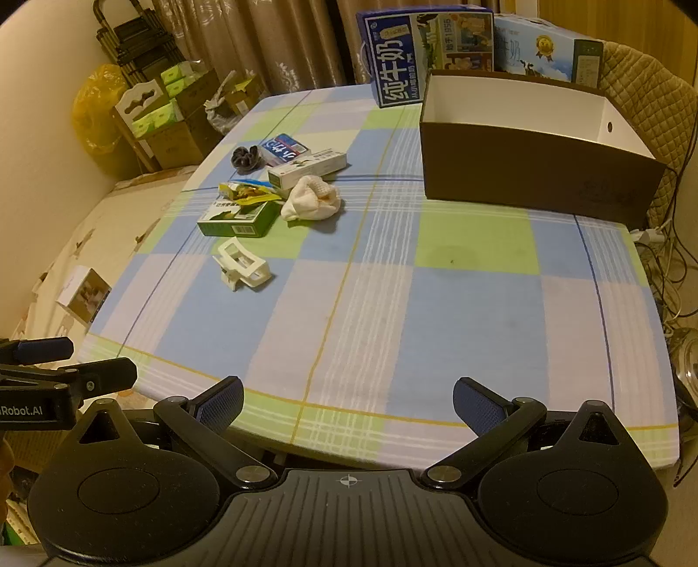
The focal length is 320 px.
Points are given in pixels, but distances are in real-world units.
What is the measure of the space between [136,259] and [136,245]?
68.5cm

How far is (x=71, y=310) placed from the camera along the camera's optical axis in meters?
0.65

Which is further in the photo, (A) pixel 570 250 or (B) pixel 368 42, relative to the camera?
(B) pixel 368 42

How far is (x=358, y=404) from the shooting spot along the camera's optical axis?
283mm

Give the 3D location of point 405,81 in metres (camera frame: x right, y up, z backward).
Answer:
(0.123, 0.467, -0.570)

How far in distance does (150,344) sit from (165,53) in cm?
210.2

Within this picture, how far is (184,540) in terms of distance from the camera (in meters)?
0.04

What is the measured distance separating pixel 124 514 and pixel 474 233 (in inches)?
16.13

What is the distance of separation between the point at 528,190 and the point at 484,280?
15.0 cm

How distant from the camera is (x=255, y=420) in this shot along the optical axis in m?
0.29

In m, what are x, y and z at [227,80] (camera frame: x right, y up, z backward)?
(-0.527, 0.976, -1.127)

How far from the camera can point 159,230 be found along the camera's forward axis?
20.74 inches

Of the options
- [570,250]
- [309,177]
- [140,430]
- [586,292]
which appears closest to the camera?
[140,430]

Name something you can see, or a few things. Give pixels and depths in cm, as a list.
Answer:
- brown box (536,148): 30.6 cm

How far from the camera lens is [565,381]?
25.0cm

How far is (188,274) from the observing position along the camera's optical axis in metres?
0.43

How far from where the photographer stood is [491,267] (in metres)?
0.34

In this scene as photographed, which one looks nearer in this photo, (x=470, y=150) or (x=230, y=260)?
(x=470, y=150)
